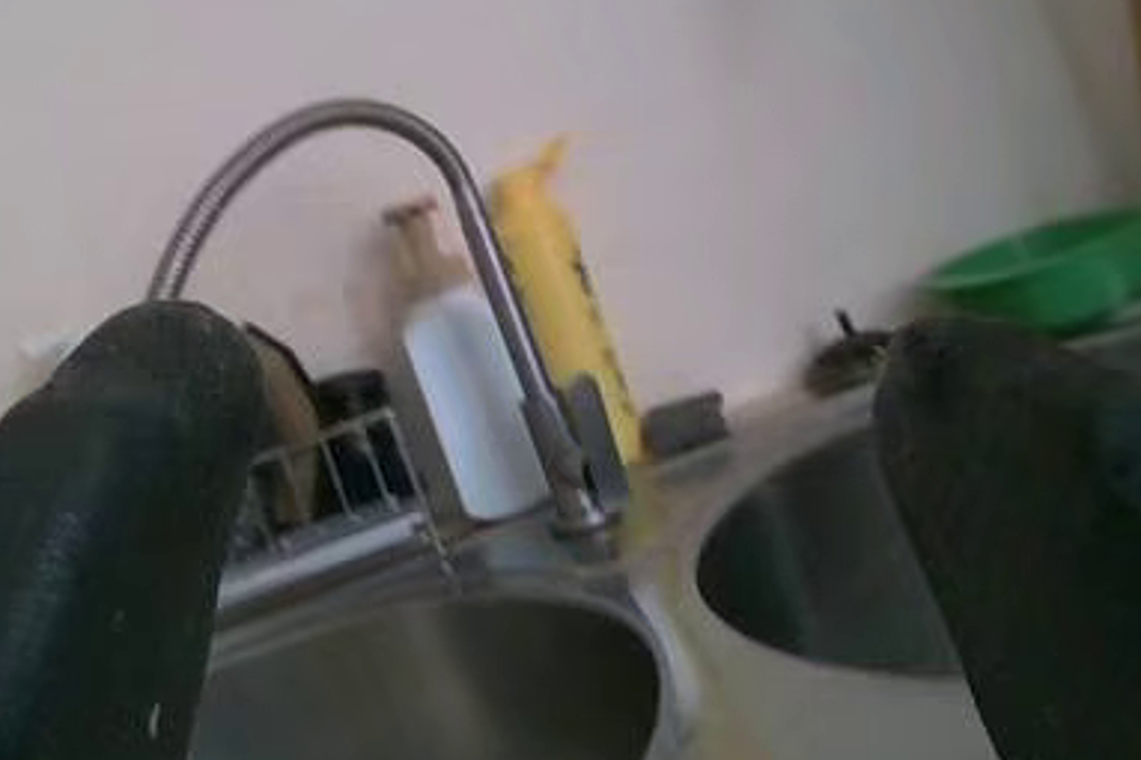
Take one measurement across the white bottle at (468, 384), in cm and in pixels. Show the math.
Actual size ≈ 18.6 cm
Edge pixels: (405, 207), (514, 513)
Apparent size = √((514 - 405)² + (513 - 207)²) = 325 px
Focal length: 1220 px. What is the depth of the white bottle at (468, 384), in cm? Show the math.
Depth = focal length · actual size / apparent size = 1220 · 18.6 / 325 = 69.8 cm
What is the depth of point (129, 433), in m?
0.075
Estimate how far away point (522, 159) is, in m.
0.762
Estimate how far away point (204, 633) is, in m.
0.088
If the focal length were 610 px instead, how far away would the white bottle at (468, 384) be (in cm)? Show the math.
Depth = focal length · actual size / apparent size = 610 · 18.6 / 325 = 34.9 cm
